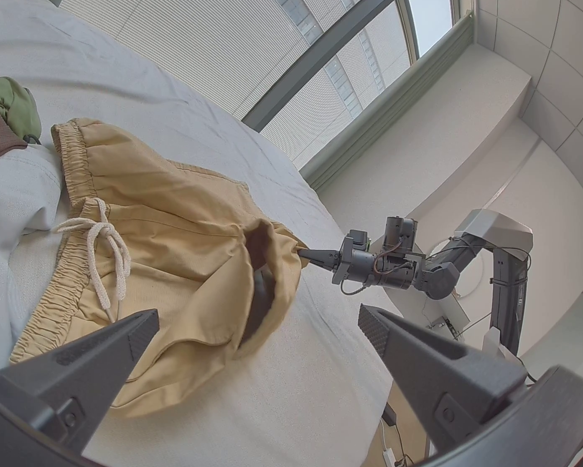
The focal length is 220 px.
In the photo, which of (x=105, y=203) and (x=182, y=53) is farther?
(x=182, y=53)

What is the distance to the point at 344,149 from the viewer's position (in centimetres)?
195.4

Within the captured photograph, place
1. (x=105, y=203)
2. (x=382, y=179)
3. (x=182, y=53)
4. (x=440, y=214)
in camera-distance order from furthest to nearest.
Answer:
(x=440, y=214), (x=382, y=179), (x=182, y=53), (x=105, y=203)

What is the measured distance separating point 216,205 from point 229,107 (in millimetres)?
1266

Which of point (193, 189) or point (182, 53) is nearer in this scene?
point (193, 189)

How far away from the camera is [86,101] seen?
0.233m

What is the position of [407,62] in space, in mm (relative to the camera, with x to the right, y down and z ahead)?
(1237, -1615, 1660)

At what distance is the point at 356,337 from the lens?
1.738ft

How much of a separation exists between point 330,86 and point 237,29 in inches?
32.61

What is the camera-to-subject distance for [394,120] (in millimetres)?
1982

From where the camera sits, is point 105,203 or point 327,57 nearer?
point 105,203

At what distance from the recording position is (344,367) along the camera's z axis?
0.408 metres

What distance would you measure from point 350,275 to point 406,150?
6.927 feet

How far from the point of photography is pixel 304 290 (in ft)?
1.547

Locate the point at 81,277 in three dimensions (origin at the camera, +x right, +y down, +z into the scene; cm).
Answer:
(-17.9, 4.6, 13.6)

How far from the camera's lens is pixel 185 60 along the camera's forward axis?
83.5 centimetres

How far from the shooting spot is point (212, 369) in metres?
0.178

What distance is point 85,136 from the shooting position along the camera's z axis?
164 mm

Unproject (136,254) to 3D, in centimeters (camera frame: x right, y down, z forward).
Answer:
(-16.6, 2.7, 20.1)

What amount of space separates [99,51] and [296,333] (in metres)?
0.909

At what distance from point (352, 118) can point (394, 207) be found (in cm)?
93.3

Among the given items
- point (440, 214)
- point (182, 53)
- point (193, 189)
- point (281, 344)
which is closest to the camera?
point (193, 189)

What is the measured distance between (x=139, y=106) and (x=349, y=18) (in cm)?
156.6
